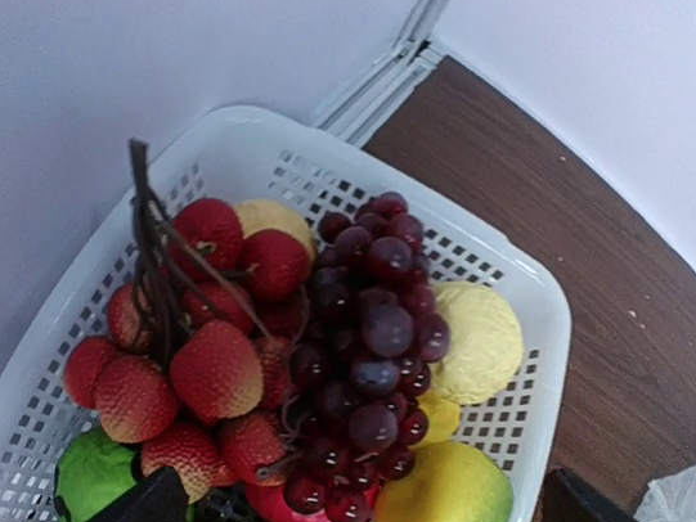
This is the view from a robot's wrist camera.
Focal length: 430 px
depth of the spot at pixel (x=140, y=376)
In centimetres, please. 15.4 centimetres
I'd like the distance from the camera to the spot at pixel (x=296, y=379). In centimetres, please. 17.6 centimetres
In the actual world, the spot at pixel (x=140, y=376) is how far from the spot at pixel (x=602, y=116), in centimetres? 58.3 centimetres
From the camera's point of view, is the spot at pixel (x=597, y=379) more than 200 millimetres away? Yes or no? yes
